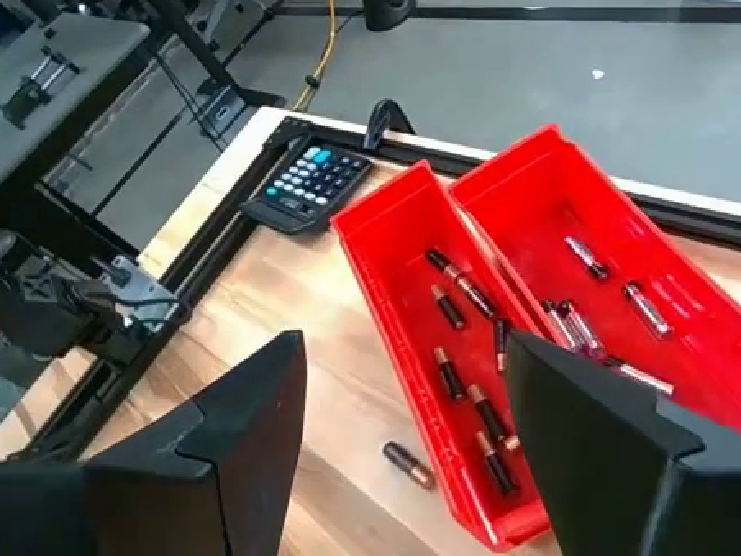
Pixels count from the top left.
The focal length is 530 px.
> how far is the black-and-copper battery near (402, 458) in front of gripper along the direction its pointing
about 10.3 in
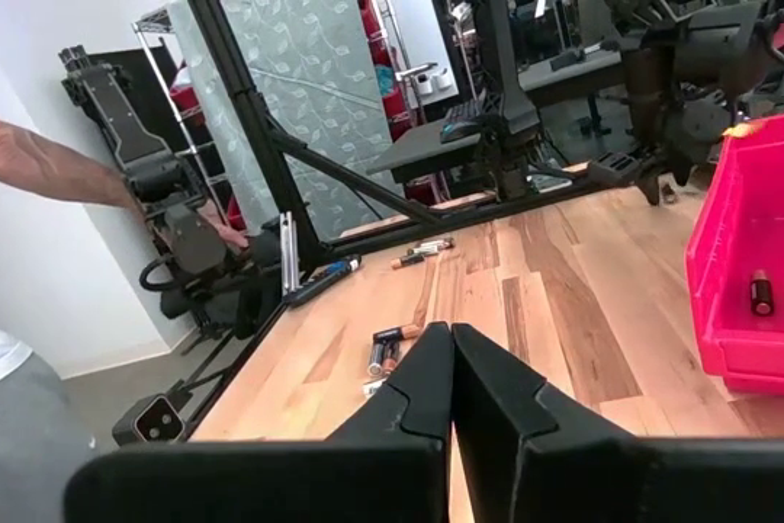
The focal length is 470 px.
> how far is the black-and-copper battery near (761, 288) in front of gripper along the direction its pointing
about 9.4 in
